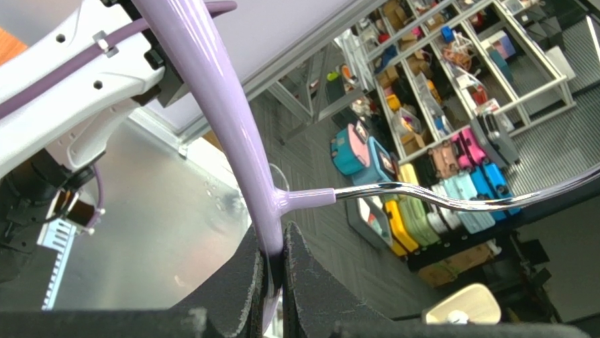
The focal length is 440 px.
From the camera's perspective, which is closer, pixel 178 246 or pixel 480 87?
pixel 178 246

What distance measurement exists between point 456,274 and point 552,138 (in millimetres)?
1545

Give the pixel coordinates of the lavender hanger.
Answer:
(190, 49)

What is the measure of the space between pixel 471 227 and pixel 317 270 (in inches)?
164.28

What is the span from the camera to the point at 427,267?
4.175 metres

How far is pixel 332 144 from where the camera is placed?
167.89 inches

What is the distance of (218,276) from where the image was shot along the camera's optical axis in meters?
0.094

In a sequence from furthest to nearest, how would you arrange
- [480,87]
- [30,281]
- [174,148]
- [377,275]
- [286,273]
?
[480,87]
[377,275]
[174,148]
[30,281]
[286,273]

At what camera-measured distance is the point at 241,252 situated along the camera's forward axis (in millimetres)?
109

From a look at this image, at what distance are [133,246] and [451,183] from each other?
12.215 feet

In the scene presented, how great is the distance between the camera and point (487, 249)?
13.297 ft

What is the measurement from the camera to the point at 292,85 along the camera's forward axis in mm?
3522

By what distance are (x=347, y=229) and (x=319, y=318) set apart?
11.607ft

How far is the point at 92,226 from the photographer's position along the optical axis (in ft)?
2.122

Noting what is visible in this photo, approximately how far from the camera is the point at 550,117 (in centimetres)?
414.0

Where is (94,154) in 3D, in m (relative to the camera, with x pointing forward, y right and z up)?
(0.493, -0.239, 0.016)

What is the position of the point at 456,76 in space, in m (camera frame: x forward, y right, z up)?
(4.695, 1.640, 0.971)

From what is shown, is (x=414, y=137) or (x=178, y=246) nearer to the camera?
(x=178, y=246)
